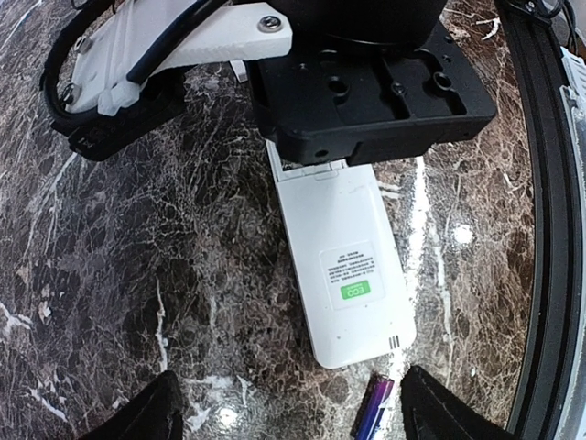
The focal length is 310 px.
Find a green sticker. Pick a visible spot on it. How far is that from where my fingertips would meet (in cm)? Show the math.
Where the fingertips would meet: pixel (292, 387), depth ≈ 9.2 cm
Green sticker: pixel (357, 289), depth ≈ 15.3 cm
Ahead = object depth − fingertip depth = 15.3 − 9.2 = 6.1 cm
Right of the fingertips ≈ 3.4 cm
Down from the fingertips ≈ -2.0 cm
Total distance = √(ahead² + right² + down²) = √(6.1² + 3.4² + (-2.0)²) = 7.3 cm
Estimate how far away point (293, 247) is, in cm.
15.9
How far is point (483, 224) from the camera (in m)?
0.176
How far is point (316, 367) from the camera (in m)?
0.161
